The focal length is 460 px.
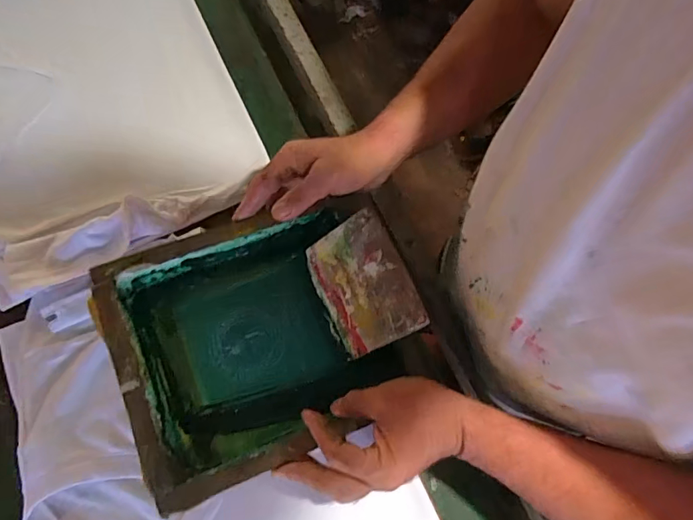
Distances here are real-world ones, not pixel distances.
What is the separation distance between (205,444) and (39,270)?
0.926ft

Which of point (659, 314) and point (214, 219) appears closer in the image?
point (659, 314)

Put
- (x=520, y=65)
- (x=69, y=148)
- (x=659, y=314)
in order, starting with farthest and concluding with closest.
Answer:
1. (x=69, y=148)
2. (x=520, y=65)
3. (x=659, y=314)

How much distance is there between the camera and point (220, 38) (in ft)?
2.105

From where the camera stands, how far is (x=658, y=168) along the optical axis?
248mm

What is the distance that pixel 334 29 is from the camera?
1.773 metres

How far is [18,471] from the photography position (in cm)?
46.3

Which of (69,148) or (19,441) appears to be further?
(69,148)

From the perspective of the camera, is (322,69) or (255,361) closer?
(255,361)

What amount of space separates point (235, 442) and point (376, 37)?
67.36 inches

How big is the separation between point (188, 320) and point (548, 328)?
34.5 centimetres

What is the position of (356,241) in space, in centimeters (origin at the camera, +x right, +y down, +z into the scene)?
(1.0, -1.7, 45.1)

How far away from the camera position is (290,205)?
443 mm

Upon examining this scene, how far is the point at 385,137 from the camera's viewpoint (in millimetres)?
459

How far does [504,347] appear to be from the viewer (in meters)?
0.391

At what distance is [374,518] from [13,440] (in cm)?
38.1

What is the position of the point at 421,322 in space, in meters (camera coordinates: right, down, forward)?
(0.069, 0.057, 0.410)

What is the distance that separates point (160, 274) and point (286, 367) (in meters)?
0.159

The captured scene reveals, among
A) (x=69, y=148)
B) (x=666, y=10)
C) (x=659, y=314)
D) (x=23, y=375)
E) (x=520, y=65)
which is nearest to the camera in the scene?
(x=666, y=10)

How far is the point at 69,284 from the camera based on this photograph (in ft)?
1.694

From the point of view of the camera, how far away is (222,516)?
44.5 centimetres

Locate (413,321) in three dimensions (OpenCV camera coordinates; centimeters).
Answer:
(6.1, 5.7, 41.4)

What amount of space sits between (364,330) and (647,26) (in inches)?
12.26
